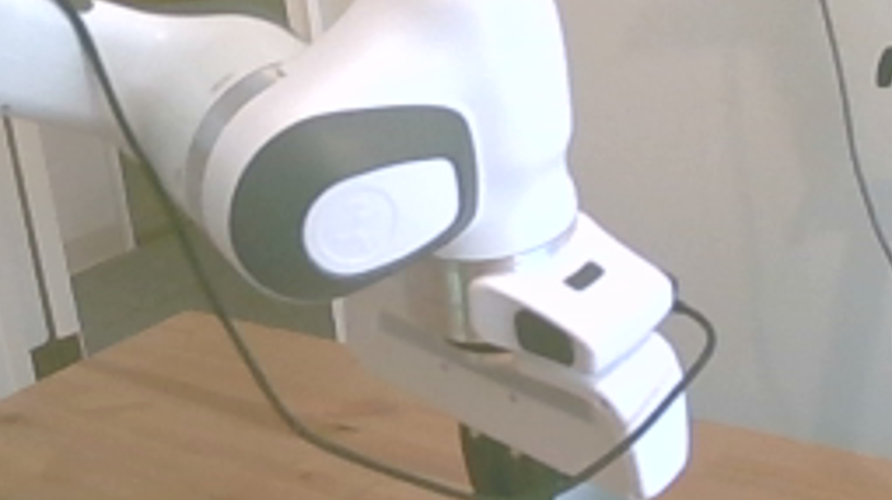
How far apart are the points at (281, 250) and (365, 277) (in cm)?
3.8
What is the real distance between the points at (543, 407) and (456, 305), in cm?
7.1
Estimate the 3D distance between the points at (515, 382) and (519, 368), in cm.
1.0
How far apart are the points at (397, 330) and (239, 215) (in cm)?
19.5
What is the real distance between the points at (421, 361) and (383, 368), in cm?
3.5
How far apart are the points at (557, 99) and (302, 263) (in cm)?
13.6
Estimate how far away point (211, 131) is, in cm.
57.9
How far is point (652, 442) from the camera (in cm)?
62.4
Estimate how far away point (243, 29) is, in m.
0.637
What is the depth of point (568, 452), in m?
0.663
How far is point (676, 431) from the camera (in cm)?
63.7
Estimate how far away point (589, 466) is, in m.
0.656
